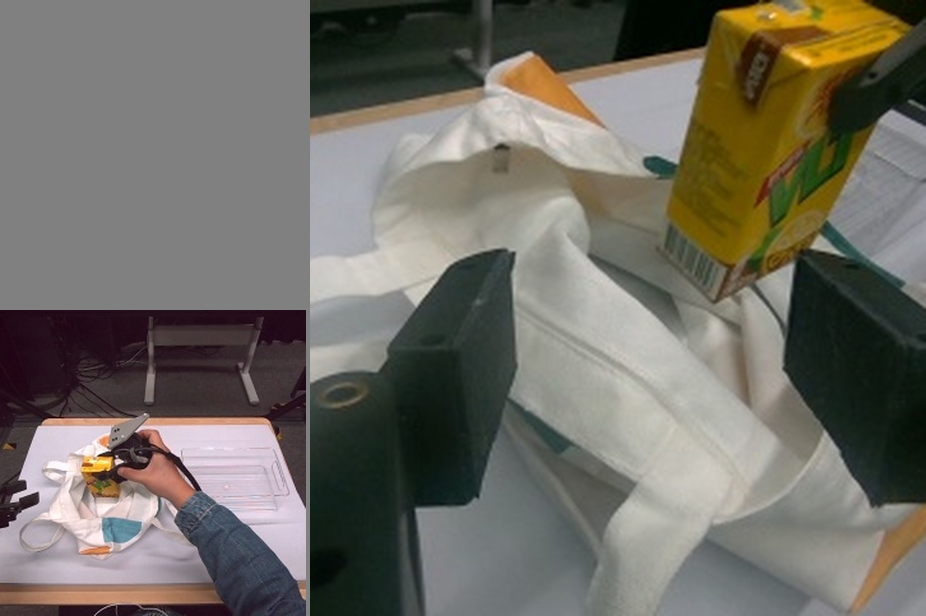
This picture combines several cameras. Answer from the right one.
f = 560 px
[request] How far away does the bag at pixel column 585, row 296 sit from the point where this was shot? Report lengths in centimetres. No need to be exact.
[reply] 20cm
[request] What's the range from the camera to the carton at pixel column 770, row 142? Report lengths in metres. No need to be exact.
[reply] 0.18m
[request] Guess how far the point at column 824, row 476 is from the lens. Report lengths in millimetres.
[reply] 178mm
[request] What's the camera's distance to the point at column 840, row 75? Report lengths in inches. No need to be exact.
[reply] 7in
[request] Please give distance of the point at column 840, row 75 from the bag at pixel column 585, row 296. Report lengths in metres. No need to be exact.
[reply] 0.11m
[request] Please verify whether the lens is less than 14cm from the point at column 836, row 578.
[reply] No
